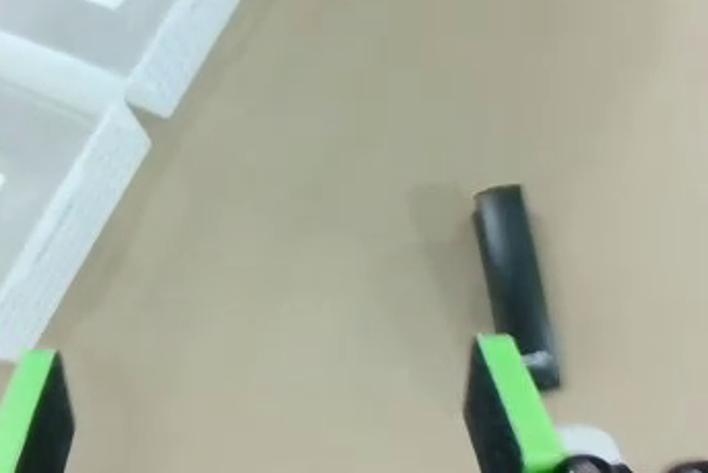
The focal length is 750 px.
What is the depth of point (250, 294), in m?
0.492
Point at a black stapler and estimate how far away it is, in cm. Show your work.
Location: (517, 267)
Edge pixels: (487, 297), (542, 284)
Span in the image = sqrt((542 - 487)^2 + (297 - 284)^2) = 57 px
True span ≈ 3.1 cm
Depth = focal length * true span / span in the image = 750 * 3.1 / 57 = 40.8 cm
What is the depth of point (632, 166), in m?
0.442
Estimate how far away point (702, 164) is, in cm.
42.5
